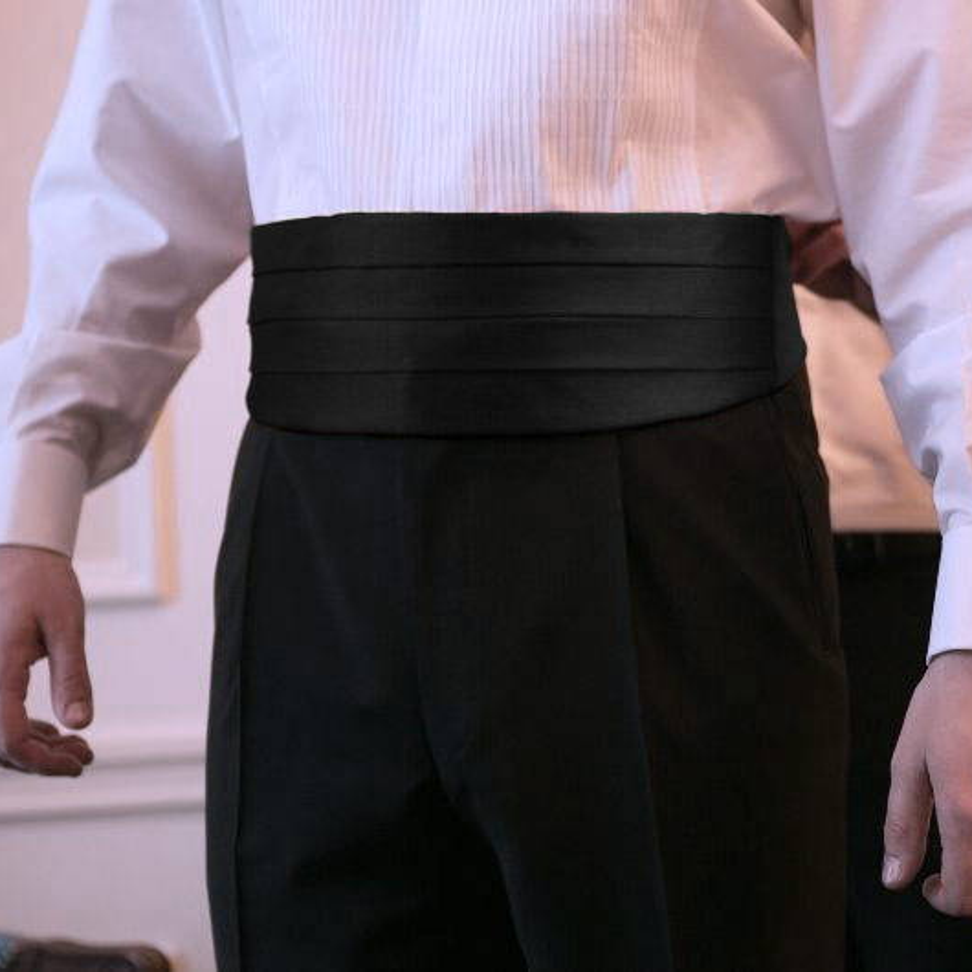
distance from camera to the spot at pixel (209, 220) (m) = 1.81
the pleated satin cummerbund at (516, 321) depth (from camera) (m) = 1.49
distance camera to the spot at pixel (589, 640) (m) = 1.47
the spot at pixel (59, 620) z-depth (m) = 1.68
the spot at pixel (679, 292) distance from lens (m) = 1.52
